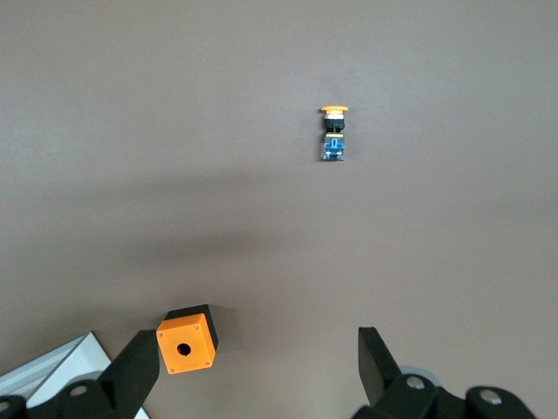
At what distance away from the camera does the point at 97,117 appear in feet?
1.69

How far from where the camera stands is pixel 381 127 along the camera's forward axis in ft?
1.69

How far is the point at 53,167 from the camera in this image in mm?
532

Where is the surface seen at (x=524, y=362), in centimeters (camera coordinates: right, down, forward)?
(43.5, 27.1, 59.7)

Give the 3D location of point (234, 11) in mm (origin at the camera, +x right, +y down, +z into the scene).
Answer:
(-64, -280, 482)

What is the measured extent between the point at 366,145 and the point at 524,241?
308 millimetres

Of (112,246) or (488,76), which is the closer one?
(488,76)

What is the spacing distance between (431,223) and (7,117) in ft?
2.23

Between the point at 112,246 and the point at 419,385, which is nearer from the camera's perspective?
the point at 419,385

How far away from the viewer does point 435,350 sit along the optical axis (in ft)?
1.95

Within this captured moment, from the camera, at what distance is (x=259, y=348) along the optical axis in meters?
0.60

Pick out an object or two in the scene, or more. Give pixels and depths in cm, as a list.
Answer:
- table (256, 369): 60.5 cm

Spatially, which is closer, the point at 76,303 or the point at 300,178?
the point at 300,178

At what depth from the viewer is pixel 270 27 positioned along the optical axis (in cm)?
48.6

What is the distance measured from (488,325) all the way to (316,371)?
0.31 metres

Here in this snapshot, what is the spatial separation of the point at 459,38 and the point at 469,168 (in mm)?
190

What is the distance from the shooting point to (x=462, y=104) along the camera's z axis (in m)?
0.51

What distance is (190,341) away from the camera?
52.5cm
